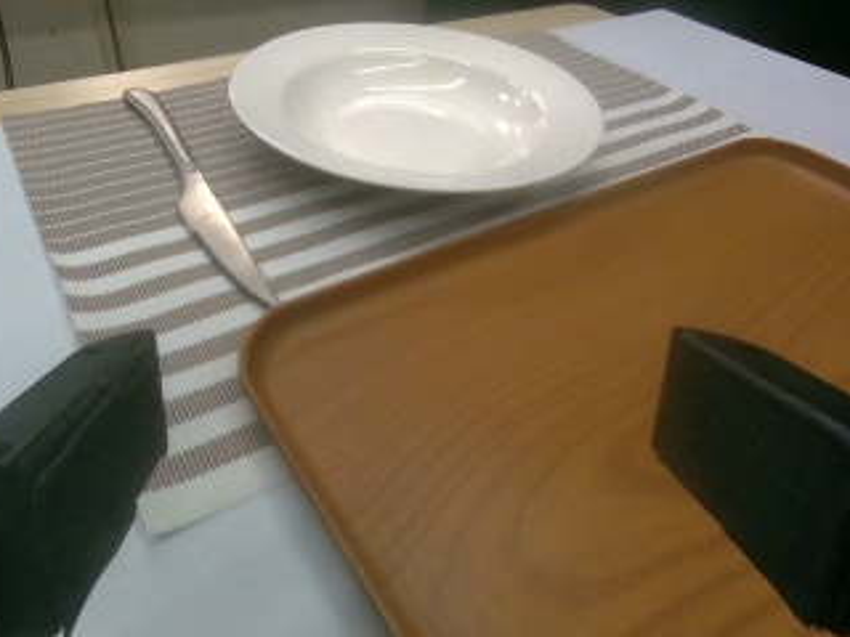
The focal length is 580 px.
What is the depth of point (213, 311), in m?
0.241
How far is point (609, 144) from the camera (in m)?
0.371
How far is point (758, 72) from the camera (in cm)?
48.8
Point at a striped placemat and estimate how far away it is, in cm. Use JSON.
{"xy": [328, 226], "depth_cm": 29.0}
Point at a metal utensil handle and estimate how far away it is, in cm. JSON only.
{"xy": [139, 99], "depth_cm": 36.3}
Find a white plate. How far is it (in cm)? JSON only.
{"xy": [410, 107], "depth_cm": 37.3}
